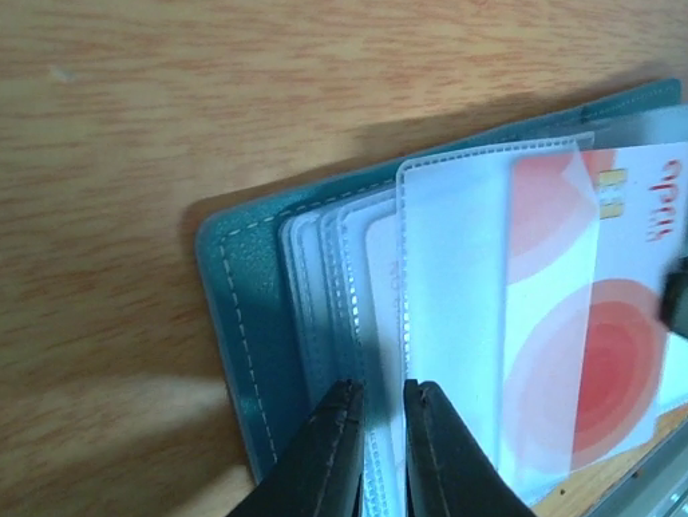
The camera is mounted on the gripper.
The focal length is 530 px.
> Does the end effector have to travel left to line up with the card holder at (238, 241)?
Yes
